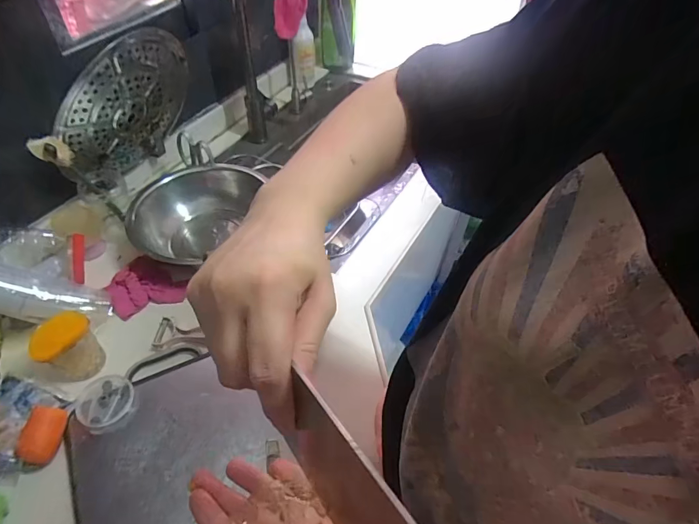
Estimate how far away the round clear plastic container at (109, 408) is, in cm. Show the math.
Edge pixels: (74, 405), (136, 405)
Real size ≈ 9.1 cm
Size in pixels = 136 - 74 = 62 px
Focal length ≈ 410 px
Distance from the camera = focal length · real size / size in pixels = 410 · 9.1 / 62 = 60.2 cm
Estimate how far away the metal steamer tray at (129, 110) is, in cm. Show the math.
Edge pixels: (121, 36), (121, 174)
Real size ≈ 26.0 cm
Size in pixels = 174 - 36 = 138 px
Distance from the camera = focal length · real size / size in pixels = 410 · 26.0 / 138 = 77.2 cm
